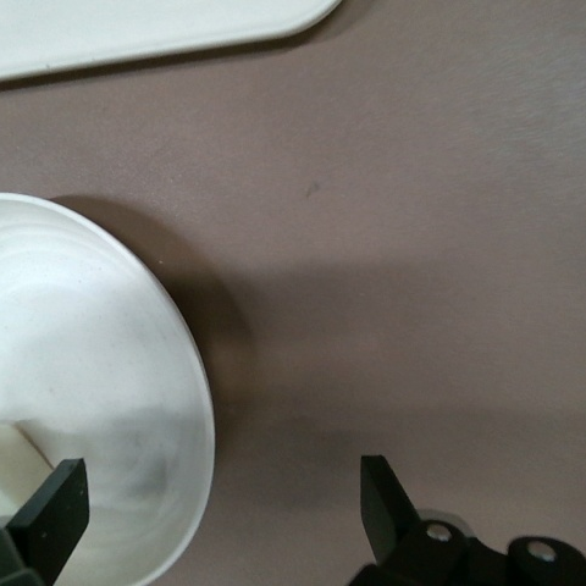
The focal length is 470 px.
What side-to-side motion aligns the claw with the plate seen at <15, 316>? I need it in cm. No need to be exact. Probably 11 cm to the left.
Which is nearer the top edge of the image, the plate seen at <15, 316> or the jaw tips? The plate seen at <15, 316> is closer to the top edge than the jaw tips.
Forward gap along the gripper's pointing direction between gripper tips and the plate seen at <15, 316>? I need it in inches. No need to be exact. 3 in more.
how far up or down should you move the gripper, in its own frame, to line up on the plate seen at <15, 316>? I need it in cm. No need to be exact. It's 4 cm up in the gripper's frame.
